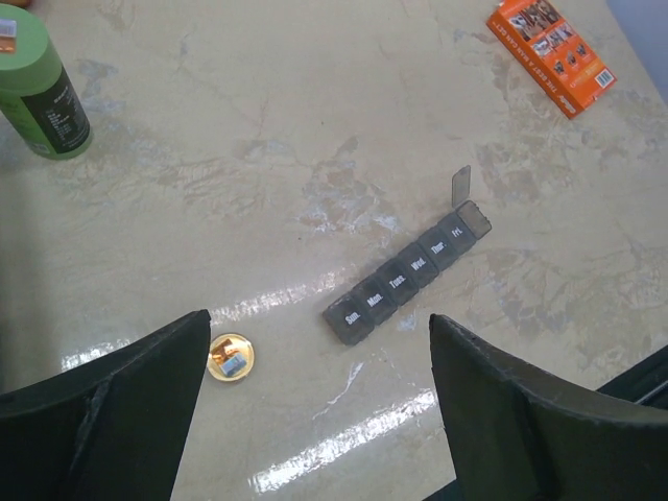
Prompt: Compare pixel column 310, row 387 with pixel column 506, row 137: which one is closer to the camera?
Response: Pixel column 310, row 387

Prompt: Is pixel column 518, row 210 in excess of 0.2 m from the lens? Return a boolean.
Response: True

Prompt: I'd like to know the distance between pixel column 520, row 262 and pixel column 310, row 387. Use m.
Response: 0.265 m

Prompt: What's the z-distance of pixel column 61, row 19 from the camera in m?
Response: 0.370 m

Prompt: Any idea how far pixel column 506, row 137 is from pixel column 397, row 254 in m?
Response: 0.237 m

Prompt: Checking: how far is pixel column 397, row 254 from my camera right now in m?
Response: 0.379 m

